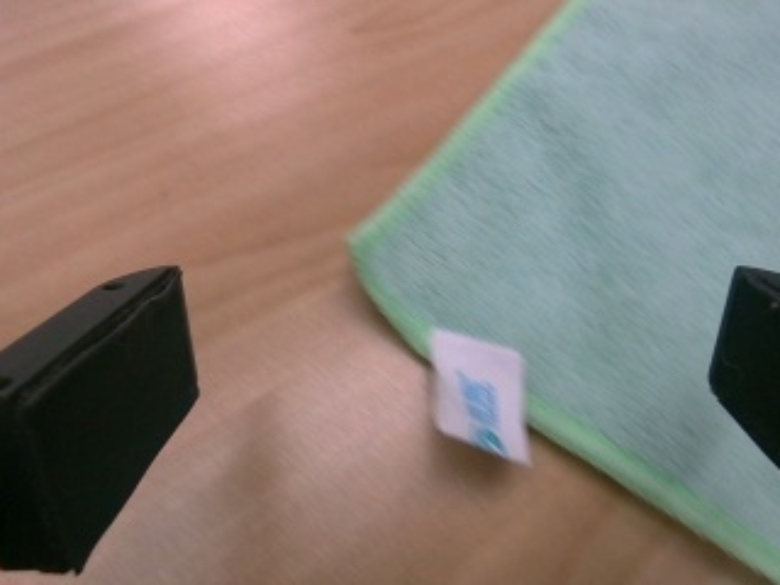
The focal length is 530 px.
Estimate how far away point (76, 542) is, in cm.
6.1
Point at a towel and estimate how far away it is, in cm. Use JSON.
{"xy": [698, 140], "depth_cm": 16.5}
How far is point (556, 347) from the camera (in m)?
0.13
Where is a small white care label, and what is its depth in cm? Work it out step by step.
Position in the image: (478, 369)
Edges: (434, 399), (521, 395)
Size in pixels = √((521 − 434)² + (399 − 395)²) = 87 px
Real size ≈ 2.0 cm
Depth = focal length × real size / size in pixels = 530 × 2.0 / 87 = 12.2 cm
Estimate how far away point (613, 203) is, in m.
0.15
